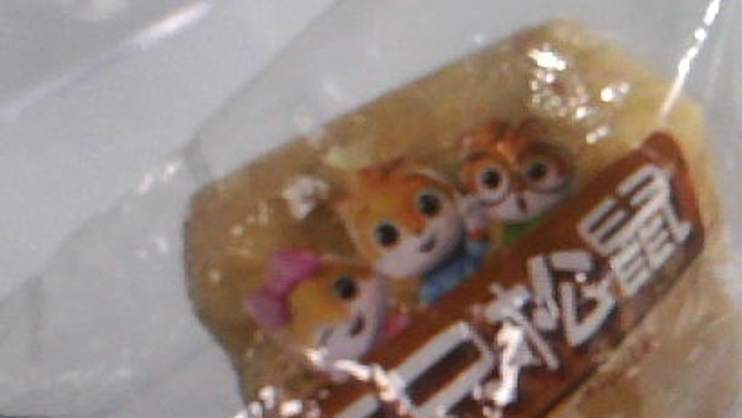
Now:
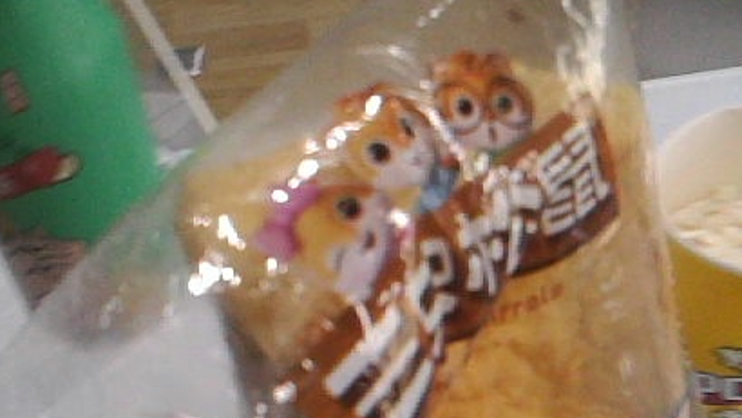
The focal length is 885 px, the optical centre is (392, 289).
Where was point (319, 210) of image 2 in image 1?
moved
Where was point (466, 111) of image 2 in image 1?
moved
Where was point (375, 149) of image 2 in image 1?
moved
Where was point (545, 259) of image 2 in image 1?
moved
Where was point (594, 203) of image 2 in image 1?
moved
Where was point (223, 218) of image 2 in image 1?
moved
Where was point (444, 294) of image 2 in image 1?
moved
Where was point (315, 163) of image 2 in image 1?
moved
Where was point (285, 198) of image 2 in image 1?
moved
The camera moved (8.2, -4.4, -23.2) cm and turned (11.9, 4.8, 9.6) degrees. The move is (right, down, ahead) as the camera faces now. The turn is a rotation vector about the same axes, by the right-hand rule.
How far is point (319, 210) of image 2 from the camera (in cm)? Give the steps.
Same point in image 1: it moved, so can't triangulate
Depth ~ 9.9 cm
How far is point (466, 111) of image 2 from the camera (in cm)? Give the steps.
Same point in image 1: it moved, so can't triangulate
Depth ~ 11.1 cm
